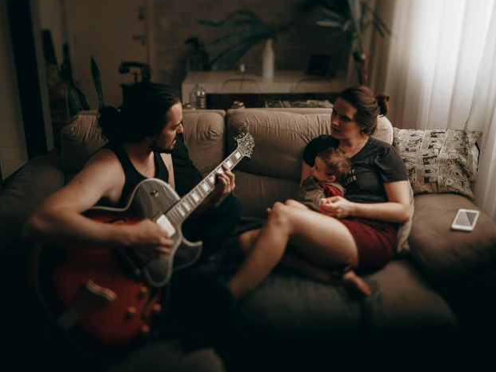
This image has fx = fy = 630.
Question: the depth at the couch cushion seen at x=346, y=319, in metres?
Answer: 2.121 m from the camera.

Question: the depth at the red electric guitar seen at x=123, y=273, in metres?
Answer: 1.943 m from the camera.

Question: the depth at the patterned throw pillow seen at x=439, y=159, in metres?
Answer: 2.731 m from the camera.

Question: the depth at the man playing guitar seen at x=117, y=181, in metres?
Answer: 2.096 m from the camera.

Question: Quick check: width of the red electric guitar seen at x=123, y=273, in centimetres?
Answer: 37.3 cm, roughly.

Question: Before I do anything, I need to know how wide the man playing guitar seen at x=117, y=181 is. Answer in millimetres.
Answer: My estimate is 536 mm.

